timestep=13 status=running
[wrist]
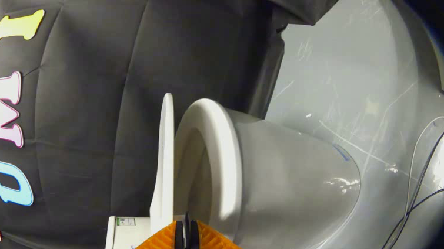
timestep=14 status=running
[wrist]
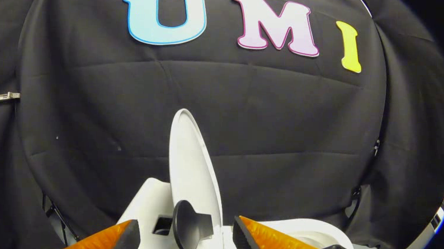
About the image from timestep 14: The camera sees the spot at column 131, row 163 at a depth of 26.3 in.
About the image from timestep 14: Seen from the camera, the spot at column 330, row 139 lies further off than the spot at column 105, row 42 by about 9.6 in.
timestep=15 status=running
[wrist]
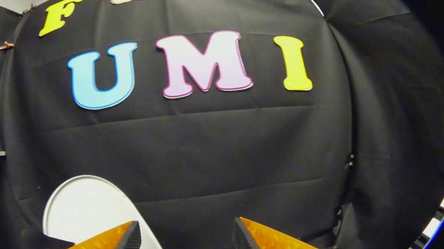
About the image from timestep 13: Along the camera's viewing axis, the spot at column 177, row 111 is 26.8 in out.
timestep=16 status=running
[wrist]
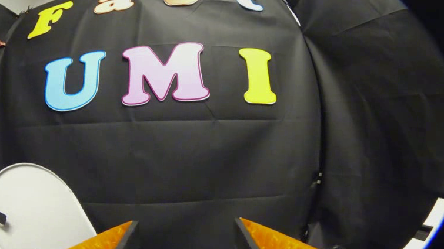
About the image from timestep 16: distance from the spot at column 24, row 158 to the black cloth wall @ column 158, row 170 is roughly 26.5 in
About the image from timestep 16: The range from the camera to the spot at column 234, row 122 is 31.2 in.
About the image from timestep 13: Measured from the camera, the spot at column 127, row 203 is 28.1 in away.
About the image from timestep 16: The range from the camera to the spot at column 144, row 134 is 27.4 in.
